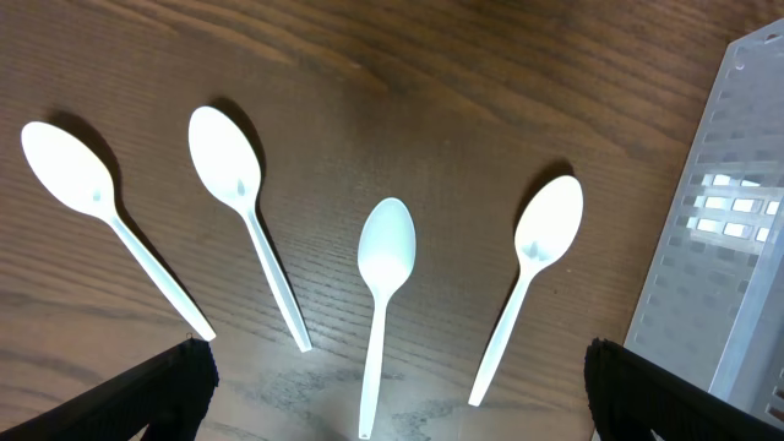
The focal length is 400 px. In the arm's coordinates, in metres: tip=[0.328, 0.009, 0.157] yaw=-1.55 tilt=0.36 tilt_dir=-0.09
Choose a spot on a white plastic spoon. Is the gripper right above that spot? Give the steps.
White plastic spoon: at (387, 240)
Spot straight below the gripper: (382, 248)
Offset right in the picture ≈ 0.003 m
Offset up in the picture ≈ 0.005 m
Picture right, in the arm's axes = (cos(yaw), sin(yaw)) = (cos(-1.55), sin(-1.55)) = (0.021, -1.000)
Picture up, in the arm's axes = (-sin(yaw), cos(yaw)) = (1.000, 0.021)
Move = offset right * picture right + offset up * picture up = 0.003 * (0.021, -1.000) + 0.005 * (1.000, 0.021) = (0.005, -0.003) m
Goal = tip + move = (0.328, 0.009) + (0.005, -0.003) = (0.333, 0.006) m
Length of the move = sqrt(0.005^2 + (-0.003)^2) = 0.006 m
Lined up (within 0.02 m)? 0.006 < 0.02, so yes
